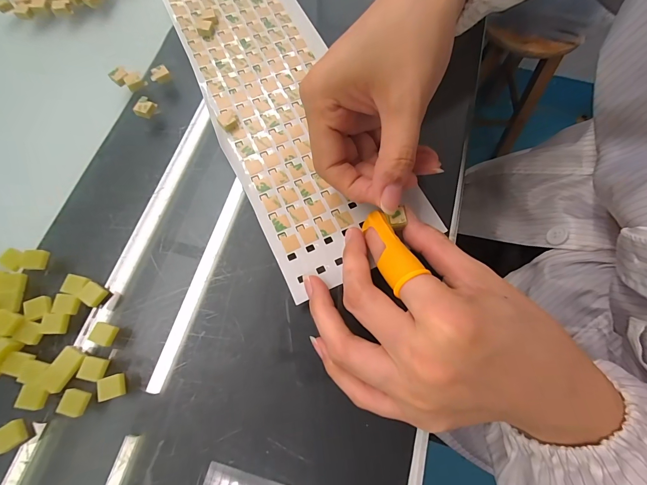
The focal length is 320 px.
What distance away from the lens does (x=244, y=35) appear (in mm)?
246

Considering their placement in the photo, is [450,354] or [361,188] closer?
[450,354]

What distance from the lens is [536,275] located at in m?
0.314

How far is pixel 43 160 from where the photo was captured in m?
0.872

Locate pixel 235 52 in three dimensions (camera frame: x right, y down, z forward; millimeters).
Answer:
(-66, -144, 240)

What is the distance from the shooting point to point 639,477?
0.473 ft

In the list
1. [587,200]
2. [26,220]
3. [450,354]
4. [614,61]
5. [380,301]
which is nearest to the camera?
[450,354]

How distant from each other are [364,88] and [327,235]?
0.268ft

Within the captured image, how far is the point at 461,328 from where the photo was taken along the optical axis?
0.124 meters

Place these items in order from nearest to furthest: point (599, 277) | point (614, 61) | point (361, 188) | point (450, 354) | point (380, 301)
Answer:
point (450, 354) < point (380, 301) < point (361, 188) < point (614, 61) < point (599, 277)

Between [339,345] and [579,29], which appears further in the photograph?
[579,29]

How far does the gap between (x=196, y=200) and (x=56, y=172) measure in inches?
14.79

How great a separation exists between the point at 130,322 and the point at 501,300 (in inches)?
39.55

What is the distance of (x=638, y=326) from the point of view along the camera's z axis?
19.9cm

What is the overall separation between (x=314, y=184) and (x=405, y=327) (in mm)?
107

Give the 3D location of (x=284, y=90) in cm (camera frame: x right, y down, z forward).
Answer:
(-2.8, -11.0, 22.9)

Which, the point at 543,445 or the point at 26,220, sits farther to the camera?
the point at 26,220

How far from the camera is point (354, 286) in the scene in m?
0.151

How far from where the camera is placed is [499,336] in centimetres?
12.7

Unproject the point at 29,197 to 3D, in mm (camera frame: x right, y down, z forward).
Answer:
(-827, -128, 893)

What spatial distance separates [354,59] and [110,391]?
200 mm

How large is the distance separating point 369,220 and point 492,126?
1.036 m

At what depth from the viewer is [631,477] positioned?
145 millimetres
